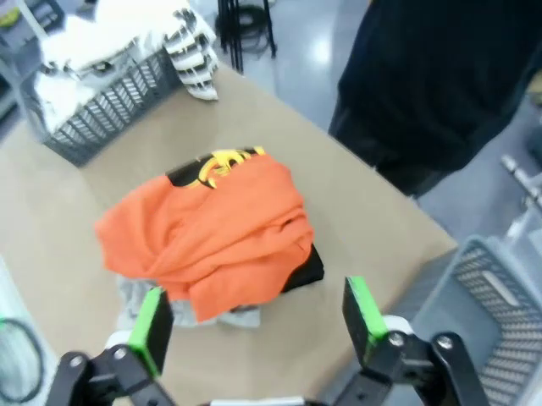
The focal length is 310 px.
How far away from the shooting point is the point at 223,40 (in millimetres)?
1597

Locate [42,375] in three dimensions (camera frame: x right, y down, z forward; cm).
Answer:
(-52.3, 37.5, 48.7)

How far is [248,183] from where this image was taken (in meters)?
0.364

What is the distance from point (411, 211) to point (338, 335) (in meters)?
0.224

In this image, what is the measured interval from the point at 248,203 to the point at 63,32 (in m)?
0.490

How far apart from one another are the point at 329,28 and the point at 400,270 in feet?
6.192

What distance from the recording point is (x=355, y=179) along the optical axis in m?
0.477

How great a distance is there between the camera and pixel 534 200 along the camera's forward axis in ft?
4.536

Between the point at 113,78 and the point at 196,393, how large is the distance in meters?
0.510

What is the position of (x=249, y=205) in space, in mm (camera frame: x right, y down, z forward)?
(-25, -8, 351)

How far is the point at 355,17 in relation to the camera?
5.987ft

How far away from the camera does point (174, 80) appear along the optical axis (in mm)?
507

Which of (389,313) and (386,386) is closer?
(386,386)

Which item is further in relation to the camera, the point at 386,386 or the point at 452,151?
the point at 452,151

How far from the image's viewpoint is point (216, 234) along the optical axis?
33.2 cm

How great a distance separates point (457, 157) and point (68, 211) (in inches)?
28.66

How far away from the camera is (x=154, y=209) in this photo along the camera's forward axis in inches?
13.36

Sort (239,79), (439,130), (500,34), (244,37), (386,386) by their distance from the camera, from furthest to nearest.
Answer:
(244,37) > (239,79) > (439,130) > (500,34) > (386,386)

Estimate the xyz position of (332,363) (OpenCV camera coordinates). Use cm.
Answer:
(8.5, 21.2, 39.1)

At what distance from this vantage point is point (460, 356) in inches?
3.10

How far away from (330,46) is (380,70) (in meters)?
1.485

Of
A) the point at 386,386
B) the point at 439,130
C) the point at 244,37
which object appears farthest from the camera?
the point at 244,37

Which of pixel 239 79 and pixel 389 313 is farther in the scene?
pixel 239 79
